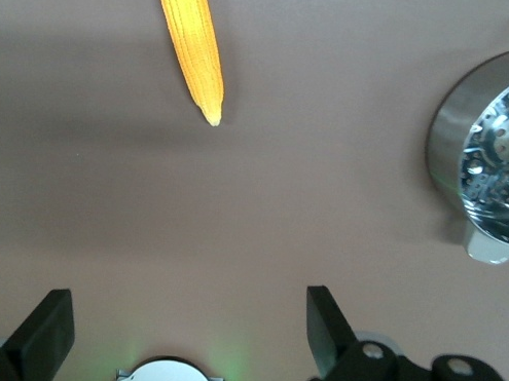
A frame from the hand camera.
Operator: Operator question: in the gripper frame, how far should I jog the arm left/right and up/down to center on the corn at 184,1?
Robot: The gripper should go 2.3 centimetres left and 18.8 centimetres up.
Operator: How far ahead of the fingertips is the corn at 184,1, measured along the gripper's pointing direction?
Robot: The corn at 184,1: 29.8 centimetres.
